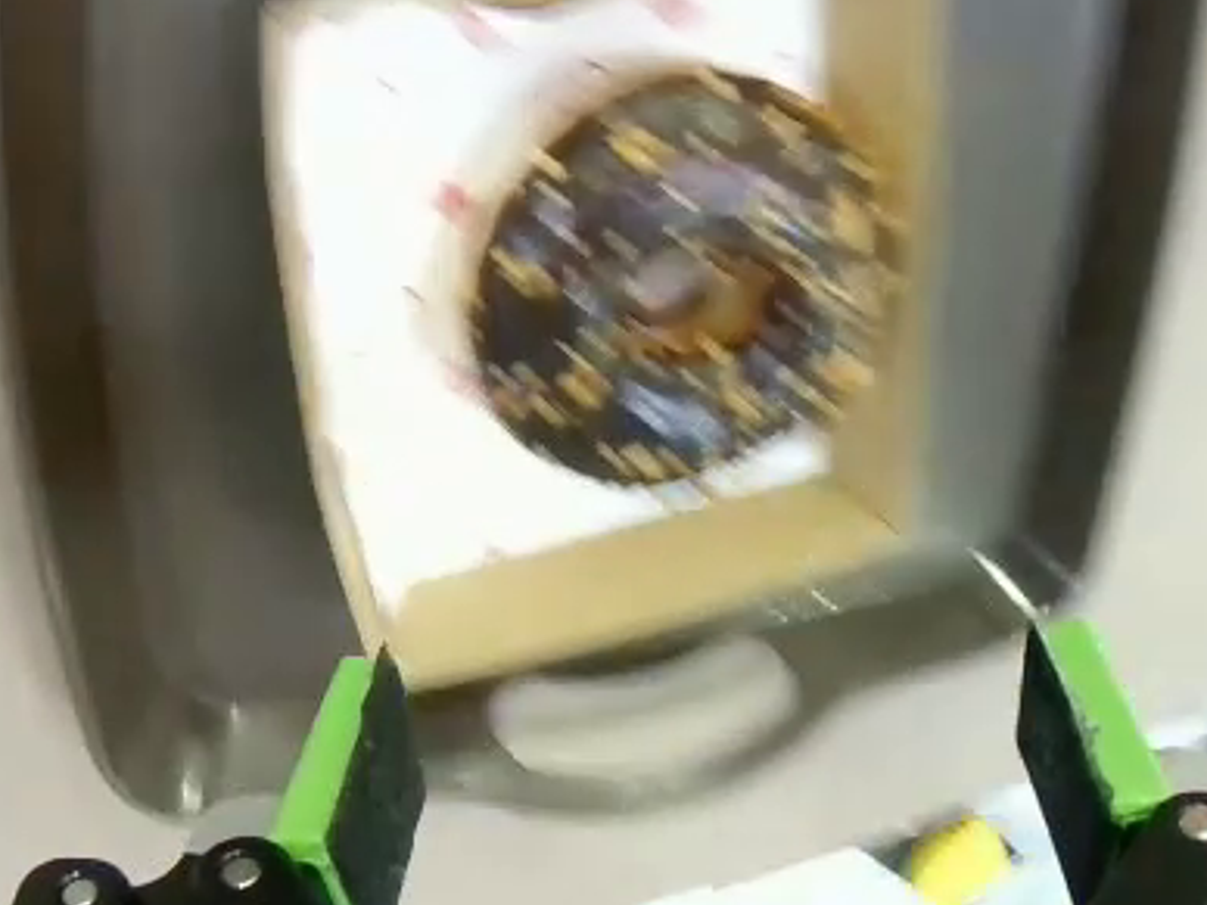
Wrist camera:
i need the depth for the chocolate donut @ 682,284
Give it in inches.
9.0 in
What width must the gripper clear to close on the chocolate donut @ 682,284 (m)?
0.089 m
